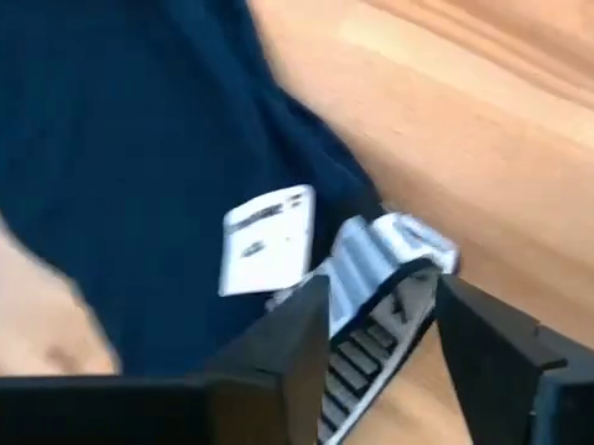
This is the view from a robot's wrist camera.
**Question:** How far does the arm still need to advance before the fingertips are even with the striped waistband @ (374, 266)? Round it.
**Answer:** 3 cm

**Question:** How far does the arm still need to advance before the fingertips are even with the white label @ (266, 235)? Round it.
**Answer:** 8 cm

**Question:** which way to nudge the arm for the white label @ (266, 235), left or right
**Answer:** Left

